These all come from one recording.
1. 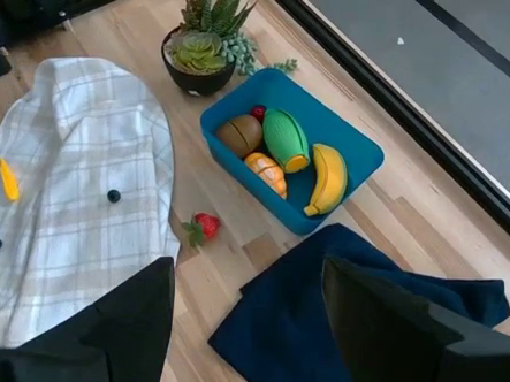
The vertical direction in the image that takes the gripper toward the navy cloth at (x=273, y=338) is down.
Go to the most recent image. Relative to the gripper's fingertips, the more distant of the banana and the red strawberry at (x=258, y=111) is the red strawberry.
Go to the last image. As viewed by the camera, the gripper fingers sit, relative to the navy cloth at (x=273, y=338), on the left.
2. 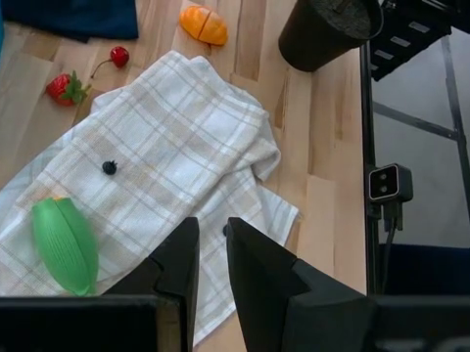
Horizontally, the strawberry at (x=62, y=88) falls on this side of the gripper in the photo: left
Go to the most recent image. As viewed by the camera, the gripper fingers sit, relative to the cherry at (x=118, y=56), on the right.
